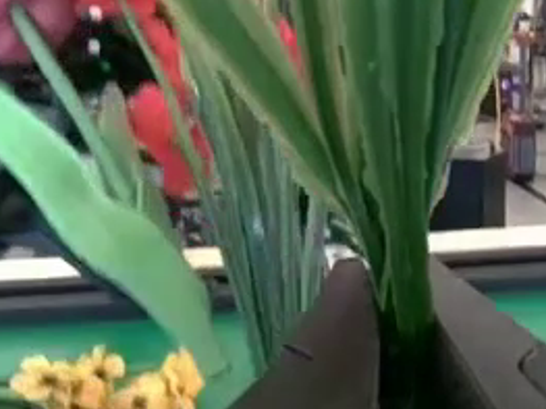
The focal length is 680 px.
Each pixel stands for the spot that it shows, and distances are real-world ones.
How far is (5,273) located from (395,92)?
718 mm

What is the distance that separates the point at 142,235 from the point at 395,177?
9.6 centimetres

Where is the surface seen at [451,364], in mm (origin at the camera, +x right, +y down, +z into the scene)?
(20, 17, 73)

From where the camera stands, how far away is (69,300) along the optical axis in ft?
2.005

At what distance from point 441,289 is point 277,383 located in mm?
33

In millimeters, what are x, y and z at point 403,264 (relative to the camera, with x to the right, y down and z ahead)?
(17, 8, 89)

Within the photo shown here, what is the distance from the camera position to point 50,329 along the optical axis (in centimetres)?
59.0

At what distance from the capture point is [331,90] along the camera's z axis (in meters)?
0.088

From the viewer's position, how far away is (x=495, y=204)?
106.49 inches

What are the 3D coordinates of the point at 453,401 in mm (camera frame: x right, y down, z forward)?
(20, 21, 72)

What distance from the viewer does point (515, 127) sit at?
4.569 meters

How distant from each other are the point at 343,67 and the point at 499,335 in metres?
0.037

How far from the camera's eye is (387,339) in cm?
9.3

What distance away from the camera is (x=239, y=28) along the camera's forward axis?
3.54 inches

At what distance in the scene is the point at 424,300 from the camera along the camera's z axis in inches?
3.39

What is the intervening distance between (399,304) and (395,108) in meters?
0.027

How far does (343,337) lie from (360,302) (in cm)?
1.2

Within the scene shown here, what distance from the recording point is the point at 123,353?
1.753 feet
